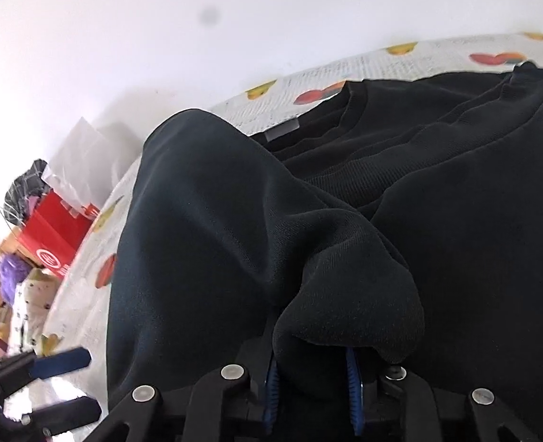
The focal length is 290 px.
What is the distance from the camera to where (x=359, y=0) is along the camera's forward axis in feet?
1.17

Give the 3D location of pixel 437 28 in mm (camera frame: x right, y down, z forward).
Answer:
(256, -327, 352)

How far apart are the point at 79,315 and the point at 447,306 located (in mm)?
393

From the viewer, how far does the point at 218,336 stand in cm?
12.1

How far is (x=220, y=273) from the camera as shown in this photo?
0.13m

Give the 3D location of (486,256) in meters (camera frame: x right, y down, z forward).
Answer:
(0.100, 0.015, 0.111)

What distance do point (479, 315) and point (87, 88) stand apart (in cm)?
79.8

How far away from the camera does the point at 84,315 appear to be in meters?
0.30

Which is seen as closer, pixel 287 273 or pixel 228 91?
pixel 287 273

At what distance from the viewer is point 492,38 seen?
30.8 centimetres

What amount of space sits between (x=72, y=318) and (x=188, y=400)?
357mm

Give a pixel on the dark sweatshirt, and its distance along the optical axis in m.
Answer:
[521, 214], 0.111 m

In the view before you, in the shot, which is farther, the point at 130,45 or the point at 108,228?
the point at 130,45

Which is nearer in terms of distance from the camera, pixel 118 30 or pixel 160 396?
pixel 160 396

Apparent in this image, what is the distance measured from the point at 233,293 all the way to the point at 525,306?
133 millimetres

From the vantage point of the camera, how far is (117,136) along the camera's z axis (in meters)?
0.64

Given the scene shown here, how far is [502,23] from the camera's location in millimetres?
295

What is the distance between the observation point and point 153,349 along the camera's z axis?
128mm
